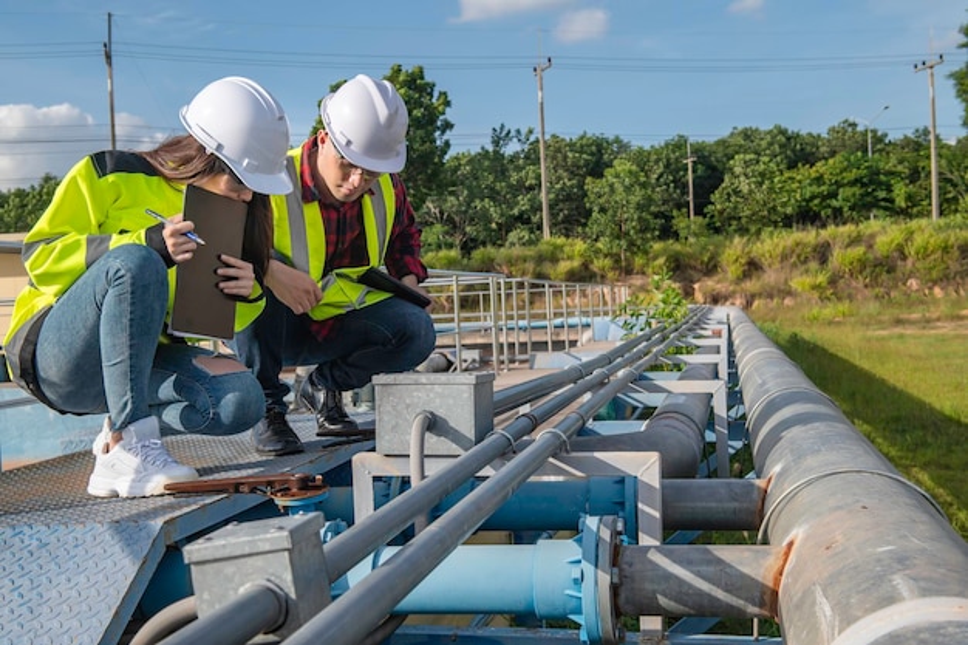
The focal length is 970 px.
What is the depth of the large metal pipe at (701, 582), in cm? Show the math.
Endpoints: (617, 582), (778, 582)
Actual size ~ 25.7 cm
Size in pixels = 778 - 617 = 161 px
Depth = focal length * actual size / size in pixels = 970 * 25.7 / 161 = 154.8 cm
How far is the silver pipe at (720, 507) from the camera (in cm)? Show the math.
Endpoints: (662, 504), (763, 504)
Actual size ~ 20.9 cm
Size in pixels = 763 - 662 = 101 px
Depth = focal length * actual size / size in pixels = 970 * 20.9 / 101 = 200.7 cm
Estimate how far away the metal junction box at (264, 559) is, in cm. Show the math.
Endpoints: (191, 575), (327, 575)
Actual size ~ 12.5 cm
Size in pixels = 327 - 191 = 136 px
Depth = focal length * actual size / size in pixels = 970 * 12.5 / 136 = 89.2 cm
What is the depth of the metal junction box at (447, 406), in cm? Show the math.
Endpoints: (374, 412), (493, 412)
Actual size ~ 23.8 cm
Size in pixels = 493 - 374 = 119 px
Depth = focal length * actual size / size in pixels = 970 * 23.8 / 119 = 194.0 cm
